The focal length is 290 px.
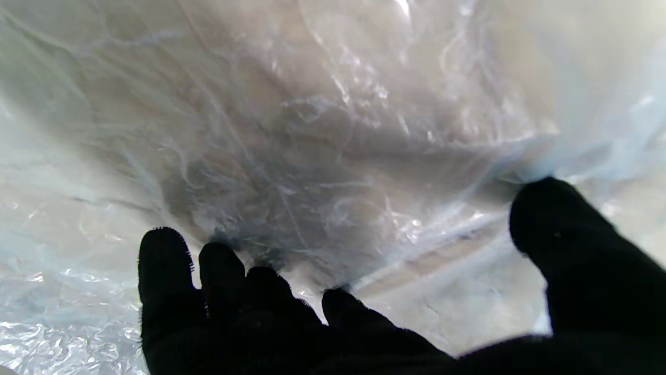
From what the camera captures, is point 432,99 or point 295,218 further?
point 295,218

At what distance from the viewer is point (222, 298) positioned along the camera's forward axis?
0.102 m

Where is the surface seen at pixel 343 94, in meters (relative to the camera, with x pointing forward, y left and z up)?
(0.089, -0.003, 0.029)

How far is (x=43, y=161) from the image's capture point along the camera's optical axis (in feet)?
0.411

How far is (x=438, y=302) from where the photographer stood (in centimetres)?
15.2

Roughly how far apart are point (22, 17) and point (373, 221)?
0.436 ft

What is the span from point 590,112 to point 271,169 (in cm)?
10.2

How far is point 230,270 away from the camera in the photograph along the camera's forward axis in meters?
0.117

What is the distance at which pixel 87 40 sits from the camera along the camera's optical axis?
0.088m

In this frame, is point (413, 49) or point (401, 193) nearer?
point (413, 49)

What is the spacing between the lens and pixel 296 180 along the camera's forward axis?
110mm

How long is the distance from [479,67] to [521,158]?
0.032 metres

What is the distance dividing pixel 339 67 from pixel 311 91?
1.1cm

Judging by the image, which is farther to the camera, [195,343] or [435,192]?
[435,192]

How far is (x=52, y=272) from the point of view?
16.8 centimetres

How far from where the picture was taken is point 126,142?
0.111 meters

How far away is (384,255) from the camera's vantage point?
0.130 metres

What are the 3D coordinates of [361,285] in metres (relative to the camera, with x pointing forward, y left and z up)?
(0.145, -0.014, -0.049)

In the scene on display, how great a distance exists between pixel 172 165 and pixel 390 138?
0.270ft

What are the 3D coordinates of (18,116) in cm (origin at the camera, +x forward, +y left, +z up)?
(11.0, 12.2, 2.8)

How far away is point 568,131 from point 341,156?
2.69 inches
